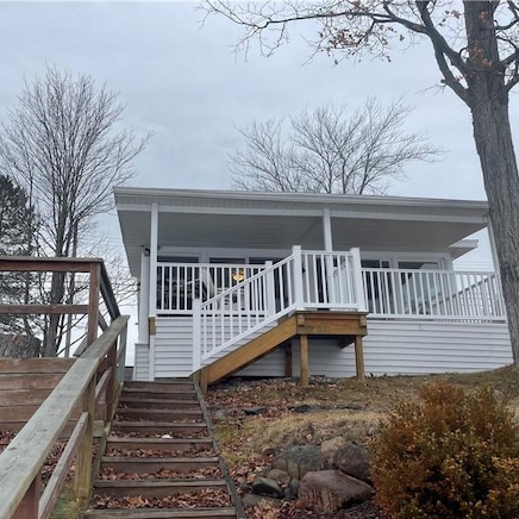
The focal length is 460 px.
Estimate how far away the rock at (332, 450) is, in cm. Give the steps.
Endpoints: (344, 438), (327, 466)
Real size ≈ 27.4 cm
Apparent size = sqrt((344 - 327)^2 + (466 - 438)^2) = 33 px
Distance from the camera = focal length * real size / apparent size = 460 * 27.4 / 33 = 381.9 cm
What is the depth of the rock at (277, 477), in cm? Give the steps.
Endpoints: (268, 470), (289, 483)
Real size ≈ 20.1 cm
Apparent size = sqrt((289 - 268)^2 + (483 - 470)^2) = 25 px
Distance from the camera = focal length * real size / apparent size = 460 * 20.1 / 25 = 369.8 cm
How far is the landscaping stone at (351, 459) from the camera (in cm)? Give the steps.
Endpoints: (353, 442), (353, 477)
Real size ≈ 27.5 cm
Apparent size = 477 - 442 = 35 px
Distance from the camera = focal length * real size / apparent size = 460 * 27.5 / 35 = 361.4 cm
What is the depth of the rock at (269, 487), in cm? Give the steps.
Endpoints: (251, 485), (283, 491)
Real size ≈ 24.9 cm
Apparent size = sqrt((283 - 251)^2 + (491 - 485)^2) = 33 px
Distance from the camera = focal length * real size / apparent size = 460 * 24.9 / 33 = 347.1 cm
